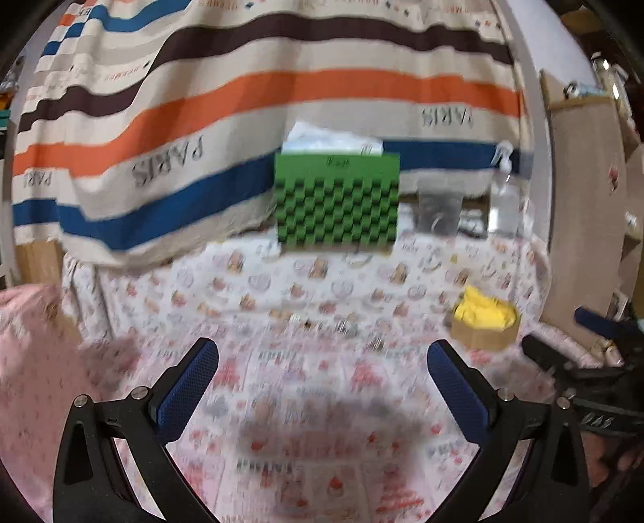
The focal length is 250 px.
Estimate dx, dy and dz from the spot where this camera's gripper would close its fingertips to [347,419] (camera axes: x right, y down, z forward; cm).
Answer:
(2.7, 12.0, 8.8)

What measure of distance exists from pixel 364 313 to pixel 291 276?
14.0cm

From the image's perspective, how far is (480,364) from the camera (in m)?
0.28

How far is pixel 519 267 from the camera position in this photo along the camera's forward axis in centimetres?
38.7

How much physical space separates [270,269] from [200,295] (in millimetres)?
136

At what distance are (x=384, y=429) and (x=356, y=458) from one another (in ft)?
0.15

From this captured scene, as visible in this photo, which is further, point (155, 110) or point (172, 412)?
point (155, 110)

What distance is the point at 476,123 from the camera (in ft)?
1.20

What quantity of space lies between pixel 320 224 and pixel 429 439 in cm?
29.7

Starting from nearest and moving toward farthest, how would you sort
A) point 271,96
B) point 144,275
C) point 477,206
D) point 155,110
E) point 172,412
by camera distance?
point 172,412 → point 155,110 → point 271,96 → point 144,275 → point 477,206

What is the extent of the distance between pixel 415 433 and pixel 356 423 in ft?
0.20

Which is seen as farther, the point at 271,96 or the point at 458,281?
the point at 458,281

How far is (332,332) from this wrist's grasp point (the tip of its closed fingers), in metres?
0.26

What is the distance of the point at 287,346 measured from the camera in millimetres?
339

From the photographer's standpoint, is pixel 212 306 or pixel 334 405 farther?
pixel 212 306

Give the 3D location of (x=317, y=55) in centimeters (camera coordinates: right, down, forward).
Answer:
(-0.5, -38.6, 32.4)

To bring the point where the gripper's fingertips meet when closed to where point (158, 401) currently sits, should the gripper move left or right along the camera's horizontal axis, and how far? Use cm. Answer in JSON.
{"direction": "left", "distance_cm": 5.3}

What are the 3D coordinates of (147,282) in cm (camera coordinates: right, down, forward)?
(-32.1, 2.5, 37.8)

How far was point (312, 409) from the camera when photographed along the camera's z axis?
0.758 ft

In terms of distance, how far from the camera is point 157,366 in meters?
0.28

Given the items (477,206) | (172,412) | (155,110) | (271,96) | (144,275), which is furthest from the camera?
(477,206)

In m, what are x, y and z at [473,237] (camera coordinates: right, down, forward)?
(0.288, -0.060, 0.401)

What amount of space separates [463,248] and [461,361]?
0.36 meters

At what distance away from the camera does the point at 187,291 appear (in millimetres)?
380

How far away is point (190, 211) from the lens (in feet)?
1.08

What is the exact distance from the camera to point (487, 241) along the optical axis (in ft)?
1.29

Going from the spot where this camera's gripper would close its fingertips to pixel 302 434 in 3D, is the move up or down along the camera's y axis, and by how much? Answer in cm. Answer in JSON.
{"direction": "down", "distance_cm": 12.5}
